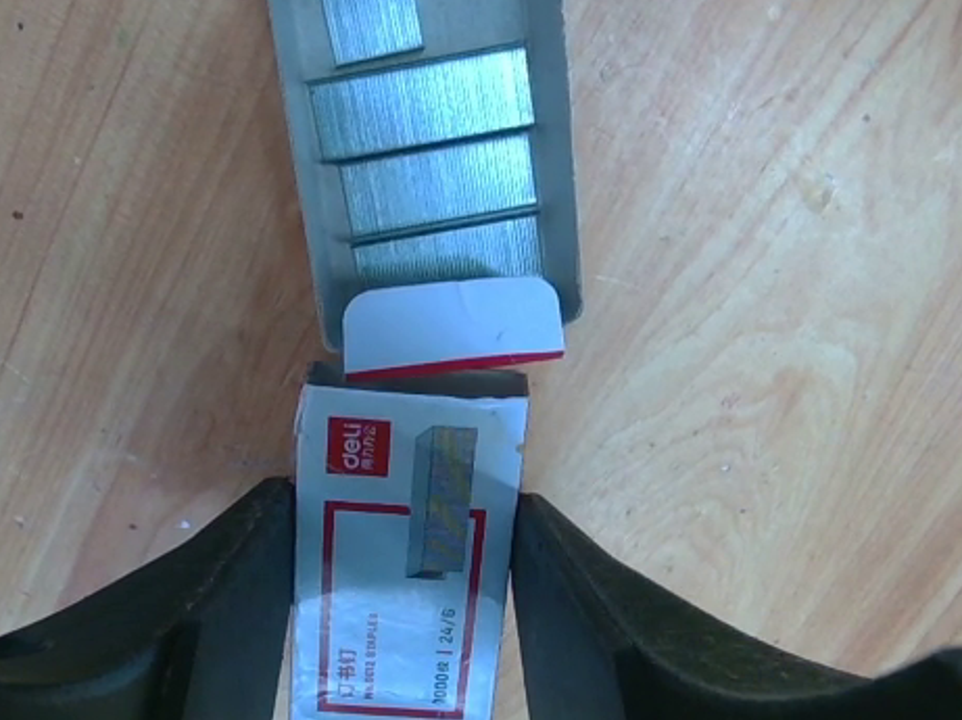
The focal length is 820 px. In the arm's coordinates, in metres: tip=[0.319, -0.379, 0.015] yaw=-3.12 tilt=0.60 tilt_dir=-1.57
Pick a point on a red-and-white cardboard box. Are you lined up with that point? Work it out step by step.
Red-and-white cardboard box: pixel (412, 456)
Spot straight below the gripper: (398, 503)
Error right in the image ≈ 0.002 m
Error up in the image ≈ 0.014 m
Image right, in the arm's axes = (cos(yaw), sin(yaw)) = (cos(-3.12), sin(-3.12)) = (-1.000, -0.022)
Image up, in the arm's axes = (-sin(yaw), cos(yaw)) = (0.022, -1.000)
Move = error right × image right + error up × image up = 0.002 × (-1.000, -0.022) + 0.014 × (0.022, -1.000) = (-0.002, -0.014) m
New position = tip + move = (0.319, -0.379) + (-0.002, -0.014) = (0.317, -0.393) m
Distance to move = √((-0.002)² + (-0.014)²) = 0.014 m
Lined up (within 0.02 m)? 0.014 < 0.02, so yes
